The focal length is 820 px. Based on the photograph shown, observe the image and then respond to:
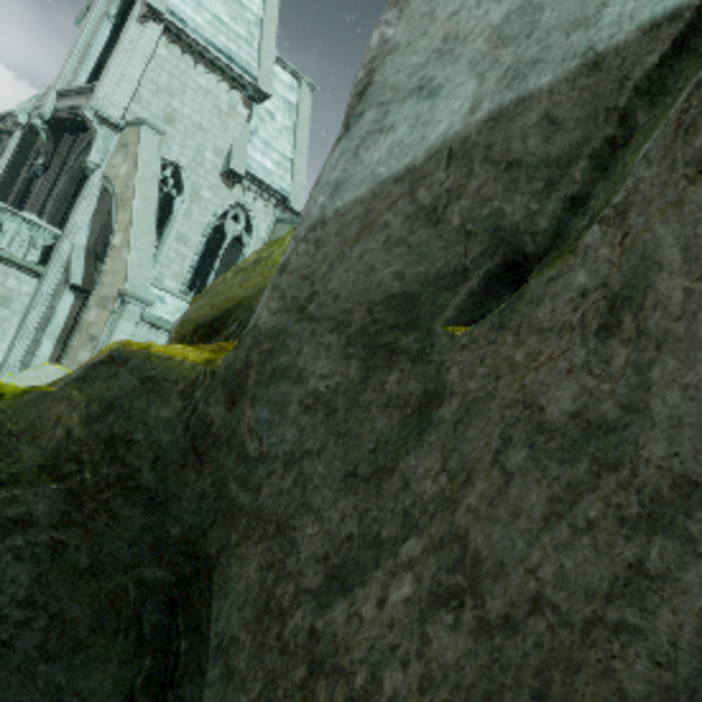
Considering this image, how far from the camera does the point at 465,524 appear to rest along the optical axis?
6.00ft

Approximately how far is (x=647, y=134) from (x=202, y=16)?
31.8 meters

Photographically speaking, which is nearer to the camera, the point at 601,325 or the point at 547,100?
the point at 601,325

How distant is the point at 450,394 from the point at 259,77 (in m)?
32.2

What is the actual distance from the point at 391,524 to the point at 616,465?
585mm

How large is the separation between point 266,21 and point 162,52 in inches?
215

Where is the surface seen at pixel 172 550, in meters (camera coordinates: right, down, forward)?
(-0.52, 0.60, 2.62)

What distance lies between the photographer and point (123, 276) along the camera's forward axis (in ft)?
84.3

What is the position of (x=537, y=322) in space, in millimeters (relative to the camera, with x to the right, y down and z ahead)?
(480, -73, 2022)

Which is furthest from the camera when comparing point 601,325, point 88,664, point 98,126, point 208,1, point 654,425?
point 208,1

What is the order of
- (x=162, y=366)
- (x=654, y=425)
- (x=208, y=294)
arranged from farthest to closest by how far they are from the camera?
(x=208, y=294) → (x=162, y=366) → (x=654, y=425)

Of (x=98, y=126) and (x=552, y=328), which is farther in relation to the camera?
(x=98, y=126)

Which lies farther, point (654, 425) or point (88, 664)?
point (88, 664)

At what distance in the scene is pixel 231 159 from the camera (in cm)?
3209

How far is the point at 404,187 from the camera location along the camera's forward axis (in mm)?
2688

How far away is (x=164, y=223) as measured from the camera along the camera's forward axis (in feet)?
113

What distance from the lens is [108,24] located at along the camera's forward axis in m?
31.9

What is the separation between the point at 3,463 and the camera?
277 centimetres

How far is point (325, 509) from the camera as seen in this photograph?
219 cm

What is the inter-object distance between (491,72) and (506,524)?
5.20 feet

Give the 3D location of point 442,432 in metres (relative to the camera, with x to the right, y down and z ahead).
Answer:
(0.24, 0.20, 2.03)

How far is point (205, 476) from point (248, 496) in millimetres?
262

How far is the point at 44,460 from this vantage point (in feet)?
9.09
